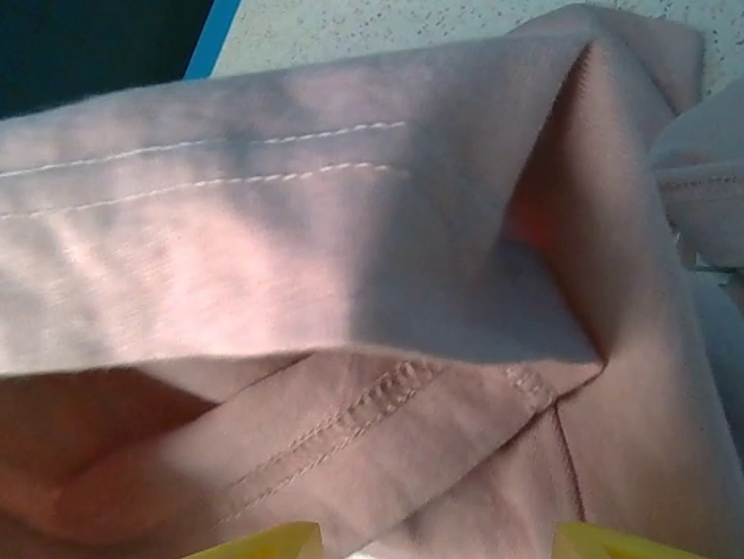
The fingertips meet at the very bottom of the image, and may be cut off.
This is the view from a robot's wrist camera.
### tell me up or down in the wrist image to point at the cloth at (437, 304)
Up

